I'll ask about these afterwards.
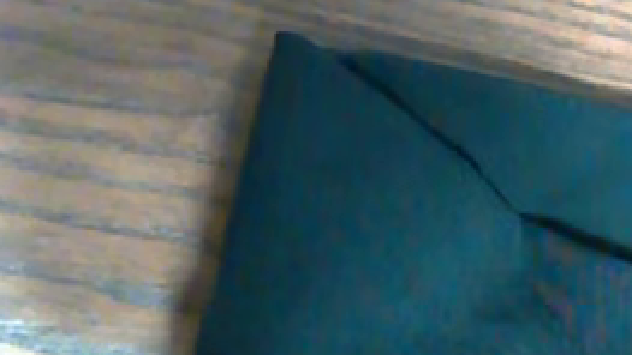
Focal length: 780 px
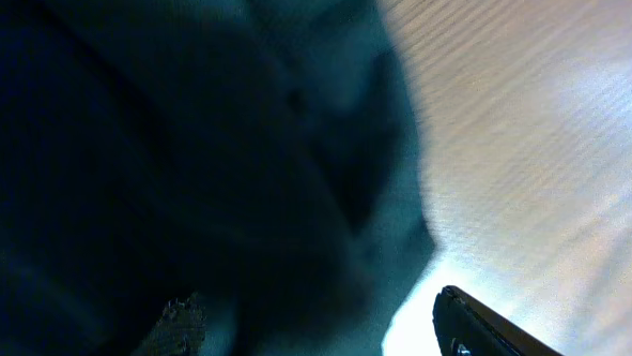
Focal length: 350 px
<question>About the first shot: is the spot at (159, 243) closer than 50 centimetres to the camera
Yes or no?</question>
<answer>Yes</answer>
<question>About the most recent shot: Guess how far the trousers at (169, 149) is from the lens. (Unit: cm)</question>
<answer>10.4 centimetres</answer>
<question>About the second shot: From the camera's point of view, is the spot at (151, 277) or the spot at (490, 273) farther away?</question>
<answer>The spot at (490, 273)</answer>
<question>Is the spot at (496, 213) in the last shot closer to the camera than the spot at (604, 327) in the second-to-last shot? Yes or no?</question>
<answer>Yes</answer>
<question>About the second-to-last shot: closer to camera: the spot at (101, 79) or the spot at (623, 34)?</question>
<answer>The spot at (101, 79)</answer>
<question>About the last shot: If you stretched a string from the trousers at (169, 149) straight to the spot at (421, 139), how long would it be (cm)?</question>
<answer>8.6 centimetres</answer>
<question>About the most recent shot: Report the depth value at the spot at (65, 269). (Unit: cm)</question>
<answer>10.0 centimetres</answer>
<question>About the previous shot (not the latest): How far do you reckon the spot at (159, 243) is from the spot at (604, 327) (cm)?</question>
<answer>12.7 centimetres</answer>
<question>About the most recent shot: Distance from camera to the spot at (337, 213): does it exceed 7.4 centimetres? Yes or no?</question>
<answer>Yes</answer>
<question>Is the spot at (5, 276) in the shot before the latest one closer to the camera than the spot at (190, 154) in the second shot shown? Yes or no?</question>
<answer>No</answer>
